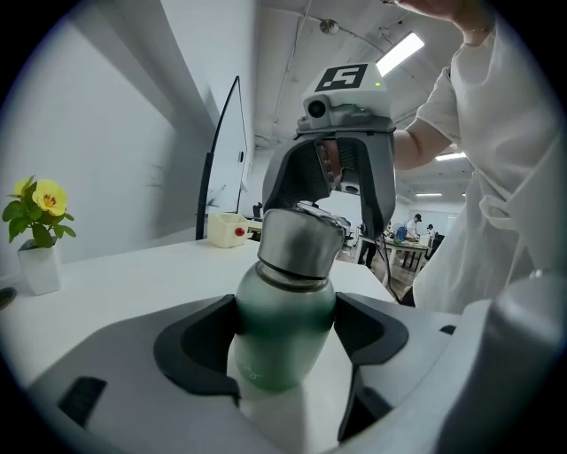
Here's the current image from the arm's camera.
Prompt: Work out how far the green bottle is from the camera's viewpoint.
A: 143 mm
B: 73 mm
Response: B

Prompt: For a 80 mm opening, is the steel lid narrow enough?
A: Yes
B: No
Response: A

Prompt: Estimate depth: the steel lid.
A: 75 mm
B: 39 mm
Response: A

